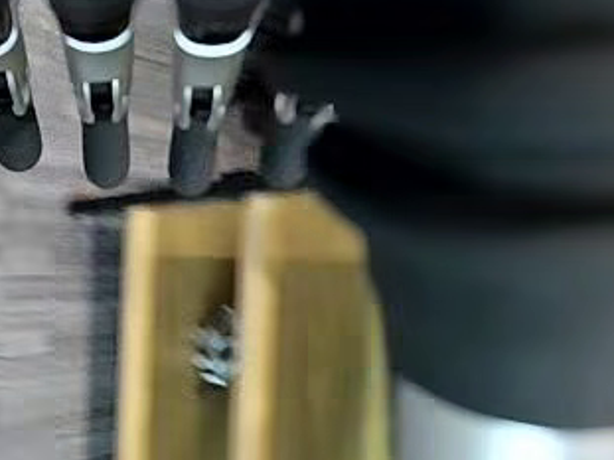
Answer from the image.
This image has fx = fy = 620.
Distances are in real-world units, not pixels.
Between the spot at pixel (x=83, y=188) and the spot at pixel (x=336, y=129), the distance is 28.4 inches.
The distance from the camera to the spot at pixel (x=83, y=188) is 29.1 inches.
Measured from the camera, the spot at pixel (x=194, y=411) is 29.5 inches away.
Between the spot at pixel (x=245, y=32) and the spot at pixel (x=591, y=409), the more distant from the lens is the spot at pixel (x=245, y=32).
From the camera's viewpoint, the closer of the spot at pixel (x=441, y=119) and the spot at pixel (x=147, y=433) is the spot at pixel (x=441, y=119).
